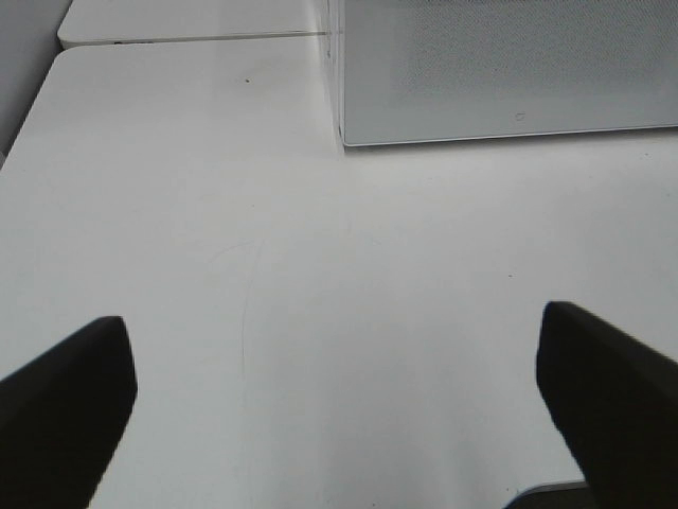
Operator: Pixel (x=361, y=92) — depth (cm)? Round it.
Robot: 49
Operator: Quick sanity check: pixel (x=540, y=228) more than 20 cm out from the camera?
Robot: Yes
Operator: Which one is more in the foreground, pixel (x=313, y=154) or pixel (x=447, y=486)?
Robot: pixel (x=447, y=486)
Operator: From the camera's point of view, is pixel (x=460, y=306) or pixel (x=520, y=474) farther away?
Robot: pixel (x=460, y=306)
